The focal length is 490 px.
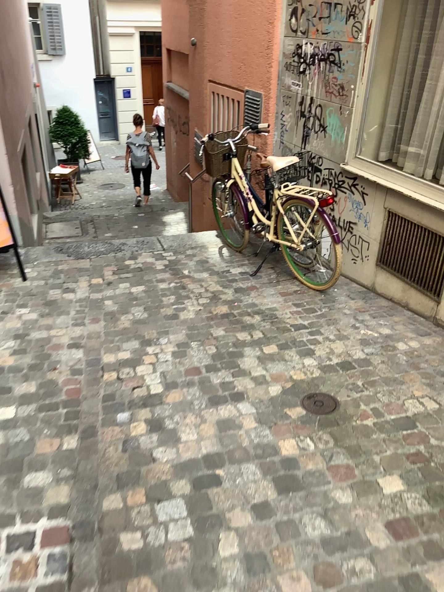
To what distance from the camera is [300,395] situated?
2.44 meters

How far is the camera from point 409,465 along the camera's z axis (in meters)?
1.97

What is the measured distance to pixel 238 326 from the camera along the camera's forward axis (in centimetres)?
316

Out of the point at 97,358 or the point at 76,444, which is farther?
the point at 97,358

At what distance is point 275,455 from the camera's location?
206 centimetres

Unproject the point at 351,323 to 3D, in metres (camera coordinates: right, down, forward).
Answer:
(0.83, 0.22, 3.13)

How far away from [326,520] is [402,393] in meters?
0.91

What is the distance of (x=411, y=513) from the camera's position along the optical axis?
1.75m

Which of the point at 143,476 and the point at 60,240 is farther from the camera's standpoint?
the point at 60,240

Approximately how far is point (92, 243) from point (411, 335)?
122 inches

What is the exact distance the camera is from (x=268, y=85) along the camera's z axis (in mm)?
4332

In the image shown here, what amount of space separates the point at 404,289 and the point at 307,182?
4.28ft

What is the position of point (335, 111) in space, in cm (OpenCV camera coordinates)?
(84, -131, 362)

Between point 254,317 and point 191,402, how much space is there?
100 centimetres

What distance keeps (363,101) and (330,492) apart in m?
2.80

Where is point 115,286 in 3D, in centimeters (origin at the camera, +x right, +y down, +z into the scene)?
(-82, -2, 381)

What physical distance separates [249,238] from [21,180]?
2163mm

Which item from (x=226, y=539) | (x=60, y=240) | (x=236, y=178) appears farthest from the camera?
(x=60, y=240)

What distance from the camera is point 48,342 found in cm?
299

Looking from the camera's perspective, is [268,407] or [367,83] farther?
[367,83]

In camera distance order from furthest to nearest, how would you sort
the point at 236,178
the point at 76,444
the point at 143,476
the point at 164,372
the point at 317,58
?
1. the point at 236,178
2. the point at 317,58
3. the point at 164,372
4. the point at 76,444
5. the point at 143,476

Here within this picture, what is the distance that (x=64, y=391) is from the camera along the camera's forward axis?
2.52 m

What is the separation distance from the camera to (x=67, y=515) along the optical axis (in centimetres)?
180
